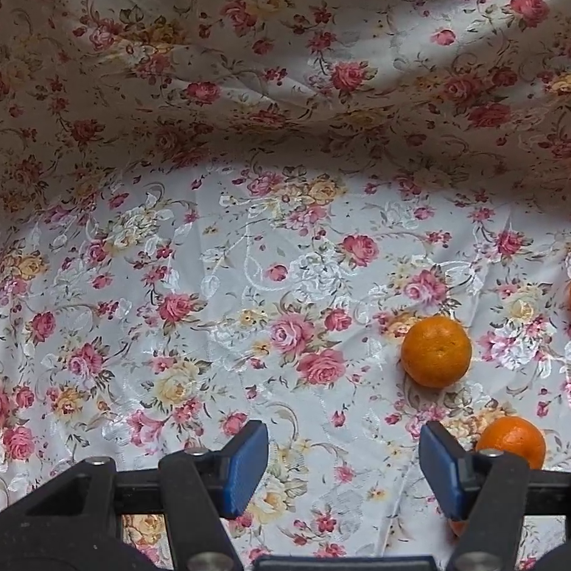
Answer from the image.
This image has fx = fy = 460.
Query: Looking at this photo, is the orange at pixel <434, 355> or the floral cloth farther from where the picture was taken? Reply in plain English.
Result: Comparing the orange at pixel <434, 355> with the floral cloth, the object at greater depth is the floral cloth.
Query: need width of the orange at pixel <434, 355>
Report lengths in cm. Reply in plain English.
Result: From the image, the width of the orange at pixel <434, 355> is estimated at 4.2 centimeters.
